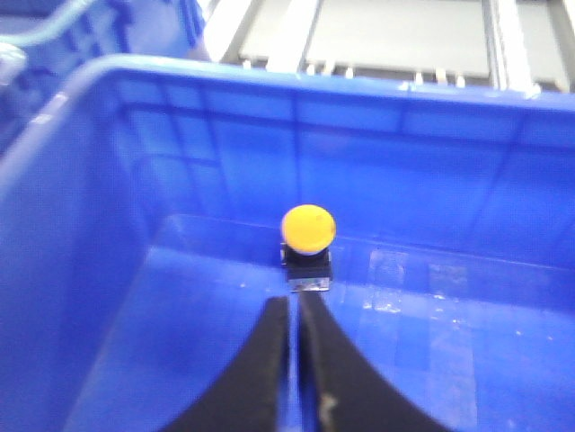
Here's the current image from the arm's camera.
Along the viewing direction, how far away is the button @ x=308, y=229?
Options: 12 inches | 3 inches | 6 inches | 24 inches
12 inches
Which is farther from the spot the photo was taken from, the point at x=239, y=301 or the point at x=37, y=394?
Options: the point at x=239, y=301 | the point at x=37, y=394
the point at x=239, y=301
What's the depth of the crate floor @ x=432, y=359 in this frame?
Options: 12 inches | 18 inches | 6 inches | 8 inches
12 inches
